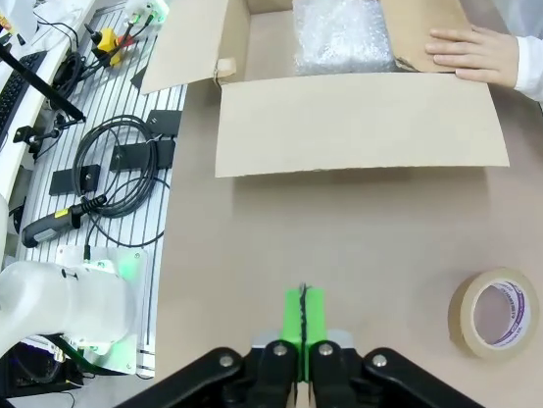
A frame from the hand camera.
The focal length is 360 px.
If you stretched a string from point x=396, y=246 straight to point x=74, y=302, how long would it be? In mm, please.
Approx. 469 mm.

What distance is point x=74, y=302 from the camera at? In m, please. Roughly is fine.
Approx. 0.46 m.

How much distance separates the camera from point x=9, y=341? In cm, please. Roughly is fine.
Approx. 34 cm.

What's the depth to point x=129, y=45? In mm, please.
Approx. 856 mm.

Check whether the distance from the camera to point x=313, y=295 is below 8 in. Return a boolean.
True

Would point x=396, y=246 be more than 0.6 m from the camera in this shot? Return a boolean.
False

